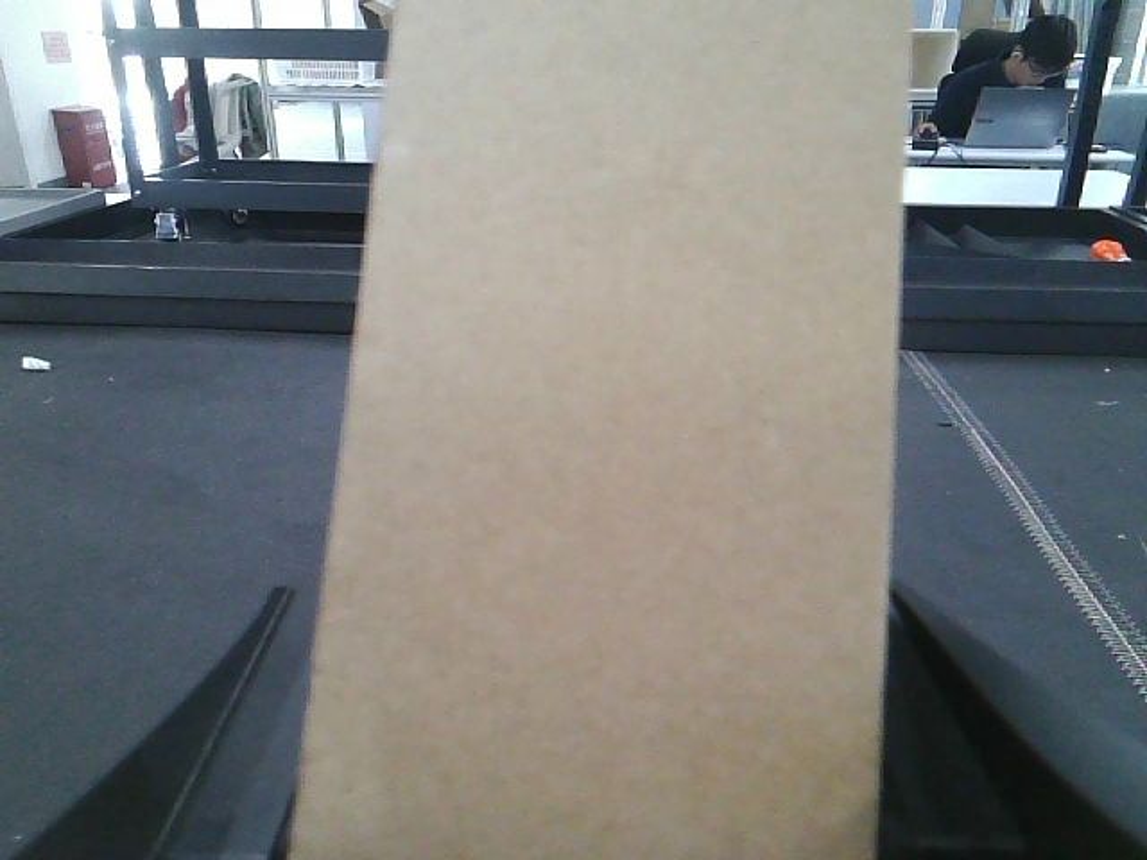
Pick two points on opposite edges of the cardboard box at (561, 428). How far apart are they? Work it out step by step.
Actual span ≈ 5.5 cm
Edges: (344, 419), (892, 442)
Apparent span = √((892 - 344)² + (442 - 419)²) = 548 px
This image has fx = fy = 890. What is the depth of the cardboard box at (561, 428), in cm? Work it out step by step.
Depth = focal length · actual span / apparent span = 890 · 5.5 / 548 = 8.9 cm
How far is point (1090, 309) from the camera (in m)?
1.009
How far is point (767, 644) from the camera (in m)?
0.087
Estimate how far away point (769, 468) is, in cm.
8.8
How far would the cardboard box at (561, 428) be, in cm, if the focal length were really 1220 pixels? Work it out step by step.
Depth = focal length · actual span / apparent span = 1220 · 5.5 / 548 = 12.2 cm
